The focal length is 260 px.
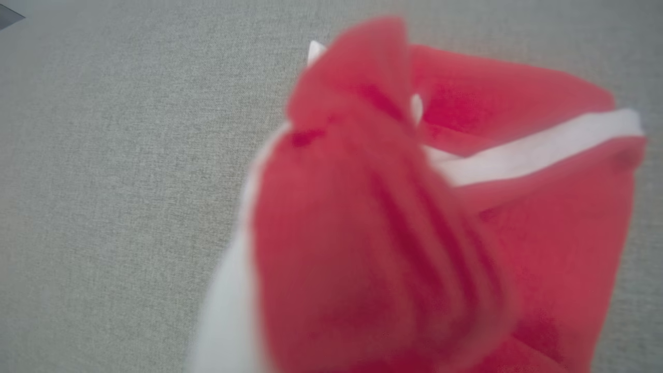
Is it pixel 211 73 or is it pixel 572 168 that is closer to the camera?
pixel 572 168

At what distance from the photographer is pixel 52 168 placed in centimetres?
18.5

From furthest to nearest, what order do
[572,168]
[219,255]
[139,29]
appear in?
[139,29] → [219,255] → [572,168]

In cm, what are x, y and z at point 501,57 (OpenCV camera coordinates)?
(8.9, -6.7, 13.0)

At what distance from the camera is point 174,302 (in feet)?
0.463

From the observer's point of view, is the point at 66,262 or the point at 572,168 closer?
the point at 572,168

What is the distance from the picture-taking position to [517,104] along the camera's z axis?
0.123 meters

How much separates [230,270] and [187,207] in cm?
4.6

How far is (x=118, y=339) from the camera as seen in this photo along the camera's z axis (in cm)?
14.8

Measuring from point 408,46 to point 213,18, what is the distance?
0.455ft

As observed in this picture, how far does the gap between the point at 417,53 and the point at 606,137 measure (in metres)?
0.096

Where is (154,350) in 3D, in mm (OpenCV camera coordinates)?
(-99, 93, 141)

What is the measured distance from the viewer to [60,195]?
17.7cm

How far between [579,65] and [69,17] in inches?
15.88

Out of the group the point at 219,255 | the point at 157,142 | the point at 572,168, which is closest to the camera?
the point at 572,168

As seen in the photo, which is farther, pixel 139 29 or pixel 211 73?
pixel 139 29

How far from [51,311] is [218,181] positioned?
0.514 feet

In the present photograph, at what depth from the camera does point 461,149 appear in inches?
4.99

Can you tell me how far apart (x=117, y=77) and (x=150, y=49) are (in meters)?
0.033

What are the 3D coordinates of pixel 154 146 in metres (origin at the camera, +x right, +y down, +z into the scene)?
(-0.113, -0.025, 0.163)

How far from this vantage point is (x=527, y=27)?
13.1cm

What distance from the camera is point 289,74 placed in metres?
0.154

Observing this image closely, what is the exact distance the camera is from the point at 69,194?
0.175 m
